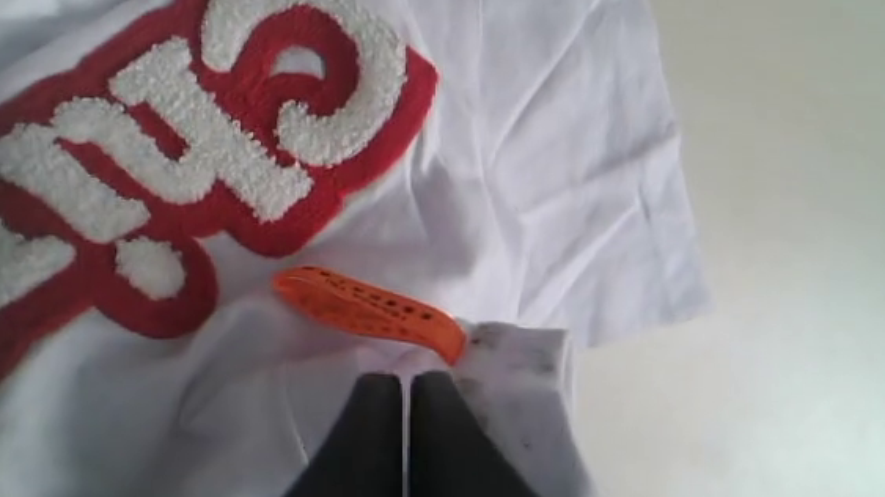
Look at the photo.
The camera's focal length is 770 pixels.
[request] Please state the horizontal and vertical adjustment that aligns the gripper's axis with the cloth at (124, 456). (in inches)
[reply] 2.7 inches to the left, 1.9 inches down
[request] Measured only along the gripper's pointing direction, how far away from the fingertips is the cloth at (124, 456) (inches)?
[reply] Around 2.3 inches
